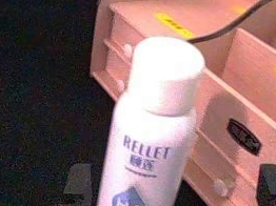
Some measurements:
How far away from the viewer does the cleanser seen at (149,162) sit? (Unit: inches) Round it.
8 in
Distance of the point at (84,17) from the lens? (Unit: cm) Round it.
55 cm
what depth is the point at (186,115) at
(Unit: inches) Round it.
8 in
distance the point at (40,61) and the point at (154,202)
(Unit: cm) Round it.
26 cm
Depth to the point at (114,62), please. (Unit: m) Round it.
0.41 m
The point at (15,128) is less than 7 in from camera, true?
no
